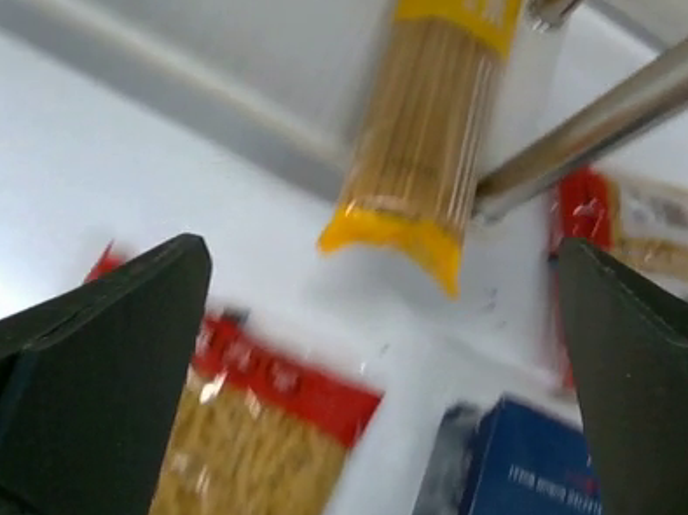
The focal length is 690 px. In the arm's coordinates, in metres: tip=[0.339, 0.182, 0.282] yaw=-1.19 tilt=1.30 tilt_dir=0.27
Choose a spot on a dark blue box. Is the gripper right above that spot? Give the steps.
Dark blue box: at (524, 501)
Where the gripper would land: (231, 371)
Error right in the picture ~ 0.151 m
Error up in the picture ~ -0.062 m
Picture right, in the arm's axes = (cos(yaw), sin(yaw)) = (cos(-1.19), sin(-1.19)) = (0.372, -0.928)
Picture up, in the arm's axes = (-sin(yaw), cos(yaw)) = (0.928, 0.372)
Move = error right * picture right + error up * picture up = 0.151 * (0.372, -0.928) + (-0.062) * (0.928, 0.372) = (-0.001, -0.163) m
Target = tip + move = (0.339, 0.182) + (-0.001, -0.163) = (0.338, 0.019) m
Length of the move = sqrt((-0.001)**2 + (-0.163)**2) = 0.163 m
Lined up (within 0.02 m)? 0.163 >= 0.02, so no
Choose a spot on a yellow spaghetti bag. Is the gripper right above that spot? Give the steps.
Yellow spaghetti bag: at (433, 100)
Where the gripper would land: (231, 371)
Error right in the picture ~ 0.087 m
Error up in the picture ~ 0.142 m
Picture right, in the arm's axes = (cos(yaw), sin(yaw)) = (cos(-1.19), sin(-1.19)) = (0.372, -0.928)
Picture up, in the arm's axes = (-sin(yaw), cos(yaw)) = (0.928, 0.372)
Move = error right * picture right + error up * picture up = 0.087 * (0.372, -0.928) + 0.142 * (0.928, 0.372) = (0.164, -0.028) m
Target = tip + move = (0.339, 0.182) + (0.164, -0.028) = (0.503, 0.154) m
Length of the move = sqrt(0.164**2 + (-0.028)**2) = 0.166 m
Lined up (within 0.02 m)? 0.166 >= 0.02, so no
